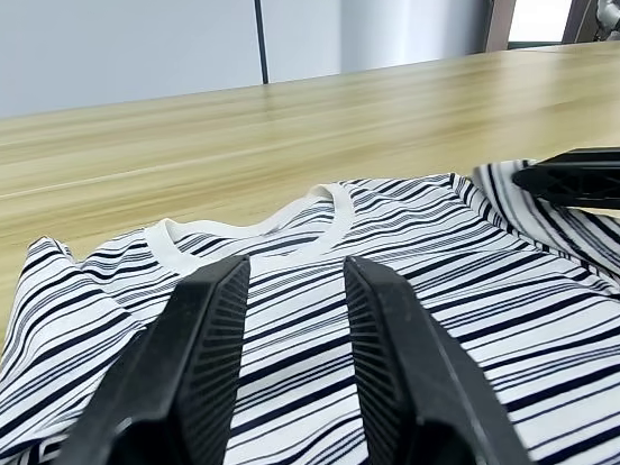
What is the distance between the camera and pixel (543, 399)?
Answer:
13.2 centimetres.
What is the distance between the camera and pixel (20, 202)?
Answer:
31.7 centimetres.
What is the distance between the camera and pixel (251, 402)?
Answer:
13.4 centimetres.
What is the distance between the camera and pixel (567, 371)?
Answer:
14.2 centimetres.
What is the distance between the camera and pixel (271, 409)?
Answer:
13.2 centimetres.
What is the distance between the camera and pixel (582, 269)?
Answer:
19.7 centimetres.
